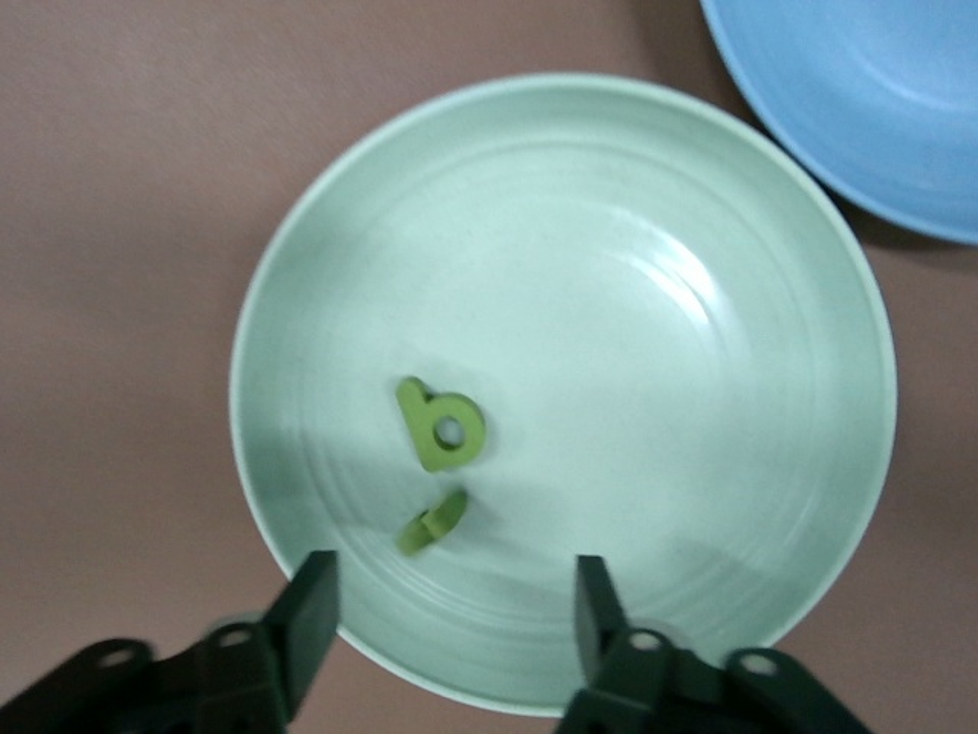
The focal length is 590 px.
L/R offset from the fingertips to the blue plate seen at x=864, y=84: Right by 0.121 m.
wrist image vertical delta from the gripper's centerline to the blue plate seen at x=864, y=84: Up by 0.147 m.
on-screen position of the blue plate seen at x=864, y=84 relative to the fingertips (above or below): Above.
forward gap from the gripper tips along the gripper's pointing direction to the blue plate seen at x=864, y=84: 0.024 m.
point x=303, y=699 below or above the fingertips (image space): Below.
